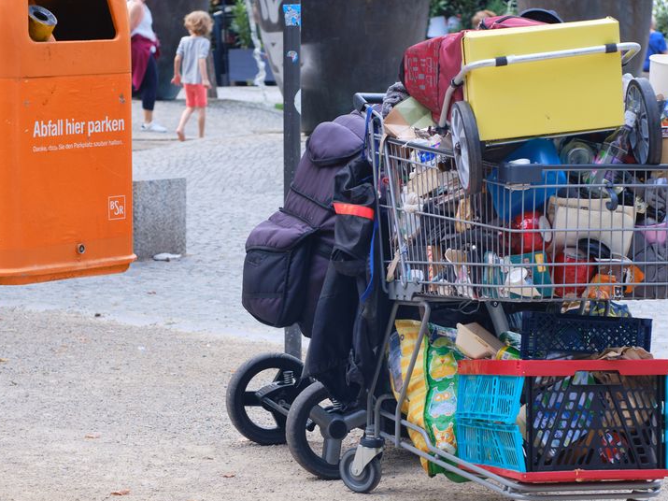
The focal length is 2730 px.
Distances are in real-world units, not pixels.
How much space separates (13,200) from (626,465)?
83.7 inches

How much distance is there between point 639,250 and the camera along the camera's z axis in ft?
27.6

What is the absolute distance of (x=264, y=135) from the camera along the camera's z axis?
96.8 feet

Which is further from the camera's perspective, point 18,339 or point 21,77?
point 18,339

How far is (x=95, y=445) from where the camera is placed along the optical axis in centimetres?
1105

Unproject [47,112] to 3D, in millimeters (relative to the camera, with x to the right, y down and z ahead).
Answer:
(-851, -409, 8101)

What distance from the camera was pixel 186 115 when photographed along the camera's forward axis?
1205 inches

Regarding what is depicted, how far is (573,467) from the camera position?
851cm

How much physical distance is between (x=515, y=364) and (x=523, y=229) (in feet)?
1.51

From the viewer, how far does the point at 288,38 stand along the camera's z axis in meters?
12.5

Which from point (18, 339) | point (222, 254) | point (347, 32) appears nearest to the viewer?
point (18, 339)

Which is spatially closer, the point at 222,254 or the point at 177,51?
the point at 222,254

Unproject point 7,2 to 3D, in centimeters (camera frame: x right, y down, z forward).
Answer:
(-94, -71, 783)

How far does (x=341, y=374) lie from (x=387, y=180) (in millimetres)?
1022

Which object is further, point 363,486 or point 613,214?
point 363,486

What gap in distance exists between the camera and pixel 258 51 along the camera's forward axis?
158 ft

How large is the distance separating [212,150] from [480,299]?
19.3 metres

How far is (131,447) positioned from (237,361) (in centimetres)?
307

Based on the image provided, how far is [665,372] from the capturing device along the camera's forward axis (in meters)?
8.63

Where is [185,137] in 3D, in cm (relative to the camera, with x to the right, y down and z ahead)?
(-175, -133, 3225)

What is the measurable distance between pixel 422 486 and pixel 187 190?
14937mm

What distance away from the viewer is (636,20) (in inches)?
1075

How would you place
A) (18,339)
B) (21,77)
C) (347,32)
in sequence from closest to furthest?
(21,77) < (18,339) < (347,32)
